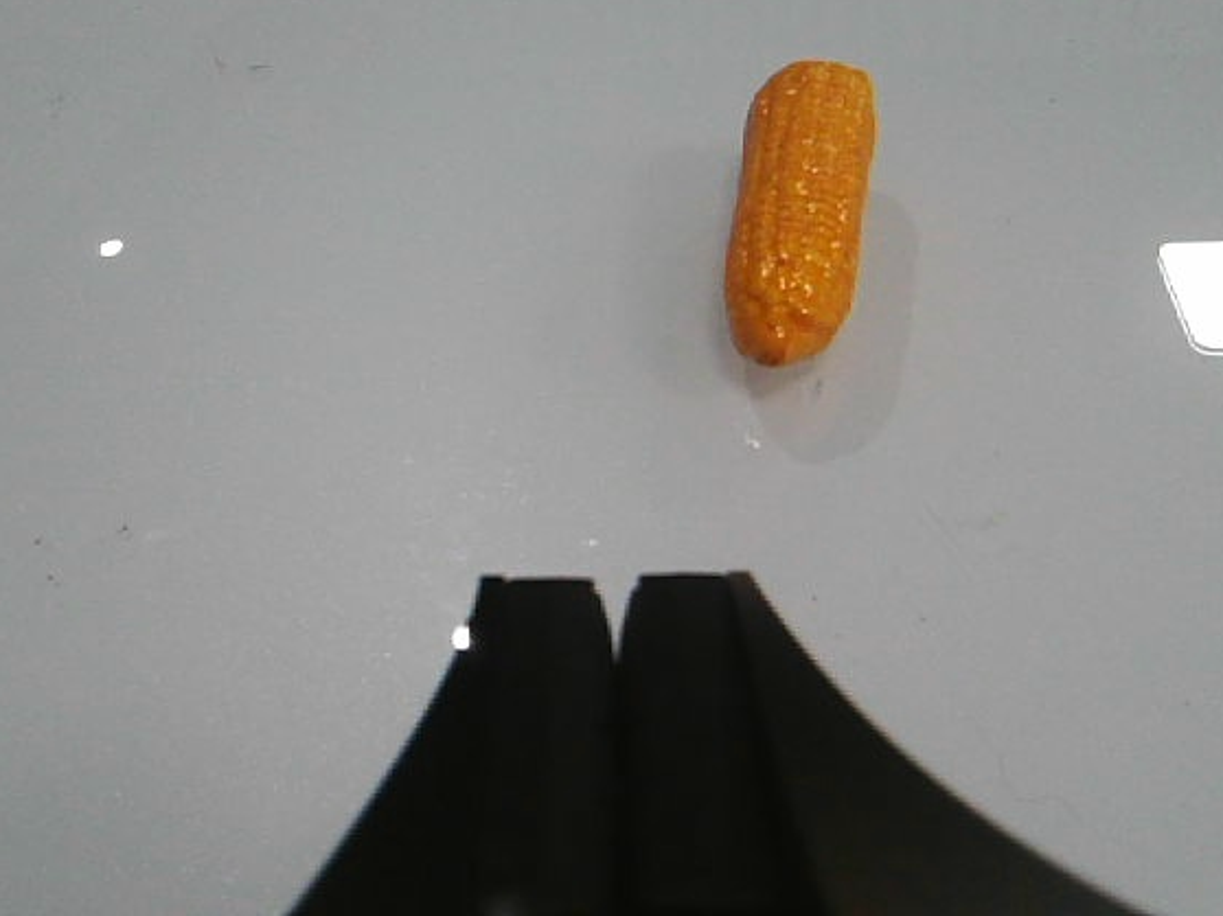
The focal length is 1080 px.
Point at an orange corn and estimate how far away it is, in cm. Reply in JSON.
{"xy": [809, 139], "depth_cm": 33.8}
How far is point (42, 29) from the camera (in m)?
0.552
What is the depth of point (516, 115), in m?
0.448
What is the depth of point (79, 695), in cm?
26.4
